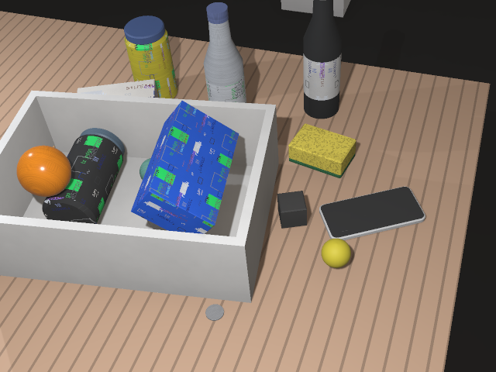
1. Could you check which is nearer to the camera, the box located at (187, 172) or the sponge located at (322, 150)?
The box.
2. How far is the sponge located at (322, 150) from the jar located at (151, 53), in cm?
~32.3 centimeters.
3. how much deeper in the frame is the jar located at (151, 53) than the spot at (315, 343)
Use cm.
~25.7 centimeters.
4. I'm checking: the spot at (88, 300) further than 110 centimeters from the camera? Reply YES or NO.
NO.
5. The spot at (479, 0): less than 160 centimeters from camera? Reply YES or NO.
NO.
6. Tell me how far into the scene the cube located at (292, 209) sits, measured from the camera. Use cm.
~91.0 centimeters.
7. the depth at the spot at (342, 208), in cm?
~94.3 centimeters.
